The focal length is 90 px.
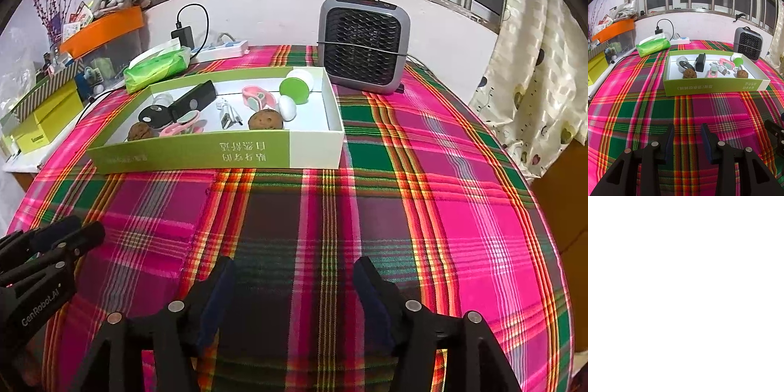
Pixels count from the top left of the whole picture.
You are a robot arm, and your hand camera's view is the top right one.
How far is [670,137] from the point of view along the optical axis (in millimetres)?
87

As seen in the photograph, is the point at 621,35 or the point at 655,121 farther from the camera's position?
the point at 621,35

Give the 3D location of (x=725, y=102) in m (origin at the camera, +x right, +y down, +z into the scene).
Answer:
(0.070, 0.007, 0.156)

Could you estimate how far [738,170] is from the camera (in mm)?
79

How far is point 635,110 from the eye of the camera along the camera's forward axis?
149mm

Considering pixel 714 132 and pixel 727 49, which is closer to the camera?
pixel 714 132

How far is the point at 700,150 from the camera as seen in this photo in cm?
10.4

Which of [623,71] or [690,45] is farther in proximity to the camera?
[690,45]

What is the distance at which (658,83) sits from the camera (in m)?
0.195

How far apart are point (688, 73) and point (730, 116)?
10.8cm

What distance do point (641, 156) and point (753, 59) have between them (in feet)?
1.346

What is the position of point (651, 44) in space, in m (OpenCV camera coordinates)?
(-0.141, -0.218, 0.315)

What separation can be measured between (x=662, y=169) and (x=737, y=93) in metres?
0.185

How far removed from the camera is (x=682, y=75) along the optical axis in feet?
0.686

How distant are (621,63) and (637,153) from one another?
37.9cm

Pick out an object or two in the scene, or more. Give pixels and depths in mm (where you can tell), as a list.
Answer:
- white power strip (680,40): 397 mm
- shallow green-and-white box (702,88): 156 mm
- yellow-green carton (588,72)
- grey fan heater (748,44): 236 mm
- black charger block (700,62): 202 mm
- green tissue pack (653,46): 316 mm

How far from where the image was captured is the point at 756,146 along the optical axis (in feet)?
0.314

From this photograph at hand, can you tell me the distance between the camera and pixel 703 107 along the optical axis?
150 millimetres
